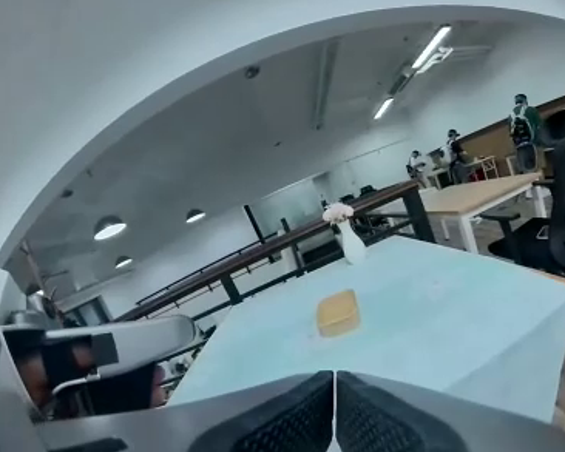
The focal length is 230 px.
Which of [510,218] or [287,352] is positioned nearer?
[287,352]

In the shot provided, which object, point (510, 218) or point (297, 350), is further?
point (510, 218)

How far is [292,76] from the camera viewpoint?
4.00 meters

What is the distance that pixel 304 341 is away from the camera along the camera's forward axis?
561 millimetres

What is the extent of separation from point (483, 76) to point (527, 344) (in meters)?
5.39

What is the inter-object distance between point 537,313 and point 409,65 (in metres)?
4.76

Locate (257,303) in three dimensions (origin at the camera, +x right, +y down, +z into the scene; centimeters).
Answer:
(-13.5, 37.8, 113.6)

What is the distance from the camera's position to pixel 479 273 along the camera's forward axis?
435mm

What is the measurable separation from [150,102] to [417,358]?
184.3 centimetres

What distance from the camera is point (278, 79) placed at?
3992mm

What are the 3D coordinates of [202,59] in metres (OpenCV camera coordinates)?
(-0.510, -1.002, 1.306)

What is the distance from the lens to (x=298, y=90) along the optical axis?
14.696 ft

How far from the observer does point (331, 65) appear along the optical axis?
3.74m

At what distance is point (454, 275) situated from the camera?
19.29 inches

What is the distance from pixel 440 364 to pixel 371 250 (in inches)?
33.39

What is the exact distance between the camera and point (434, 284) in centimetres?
50.4

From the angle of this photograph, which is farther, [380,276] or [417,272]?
[380,276]
